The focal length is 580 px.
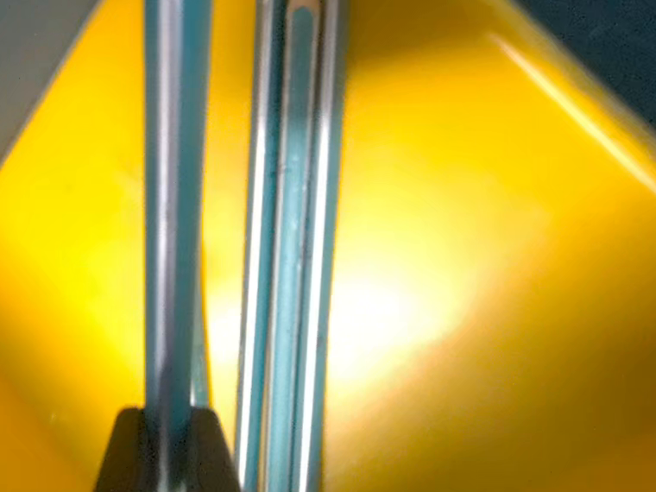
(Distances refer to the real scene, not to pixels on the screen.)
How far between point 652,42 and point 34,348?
0.180 meters

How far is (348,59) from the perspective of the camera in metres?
0.138

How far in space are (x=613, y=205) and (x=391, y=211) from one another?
4.2 cm

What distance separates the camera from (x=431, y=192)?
5.83 inches

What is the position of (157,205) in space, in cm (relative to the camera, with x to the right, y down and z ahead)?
(-2.0, -0.4, 6.6)

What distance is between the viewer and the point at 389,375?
6.60 inches

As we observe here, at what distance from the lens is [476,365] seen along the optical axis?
0.163 metres

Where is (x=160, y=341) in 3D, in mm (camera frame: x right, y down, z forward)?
(-22, 12, 78)

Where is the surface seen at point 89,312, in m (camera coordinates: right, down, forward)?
(-0.073, 0.021, 0.175)

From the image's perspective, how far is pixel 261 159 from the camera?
148 millimetres

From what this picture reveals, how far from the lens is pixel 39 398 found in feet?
0.624

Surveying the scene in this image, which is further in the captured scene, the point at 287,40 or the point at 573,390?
the point at 573,390

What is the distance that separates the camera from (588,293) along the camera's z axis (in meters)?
0.152

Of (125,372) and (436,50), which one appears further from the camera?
(125,372)

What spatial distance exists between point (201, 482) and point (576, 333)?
0.324 feet

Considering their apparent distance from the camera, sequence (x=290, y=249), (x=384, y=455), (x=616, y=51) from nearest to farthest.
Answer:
(x=616, y=51) → (x=290, y=249) → (x=384, y=455)

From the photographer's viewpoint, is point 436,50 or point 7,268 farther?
point 7,268

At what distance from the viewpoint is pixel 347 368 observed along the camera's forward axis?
6.64 inches

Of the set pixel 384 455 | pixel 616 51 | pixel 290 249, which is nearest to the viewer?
pixel 616 51

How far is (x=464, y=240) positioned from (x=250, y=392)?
0.224 feet

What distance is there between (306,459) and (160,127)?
5.29 inches

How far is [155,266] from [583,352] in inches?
4.50

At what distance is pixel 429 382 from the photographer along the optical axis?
0.547ft
